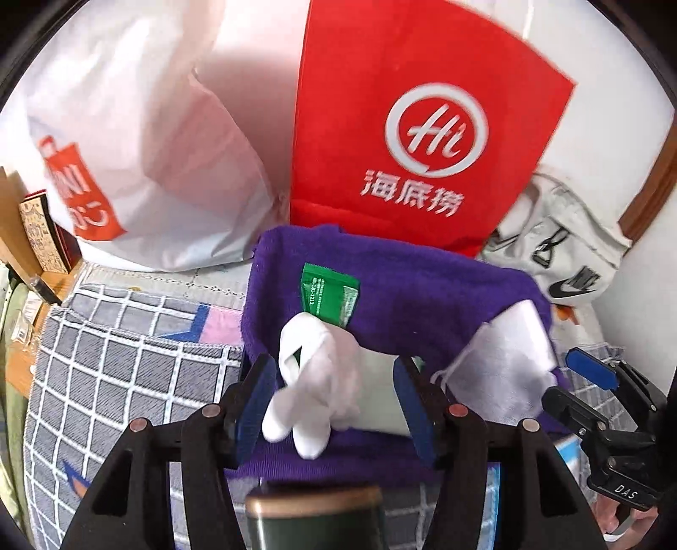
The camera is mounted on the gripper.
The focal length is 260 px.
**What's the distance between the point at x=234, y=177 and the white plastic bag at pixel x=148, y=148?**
90 mm

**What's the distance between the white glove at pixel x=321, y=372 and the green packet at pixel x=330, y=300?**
98 mm

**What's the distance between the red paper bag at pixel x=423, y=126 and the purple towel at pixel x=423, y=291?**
166 mm

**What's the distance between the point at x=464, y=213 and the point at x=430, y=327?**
121 mm

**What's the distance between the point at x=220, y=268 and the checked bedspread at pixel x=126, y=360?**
133 mm

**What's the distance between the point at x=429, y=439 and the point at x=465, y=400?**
172 mm

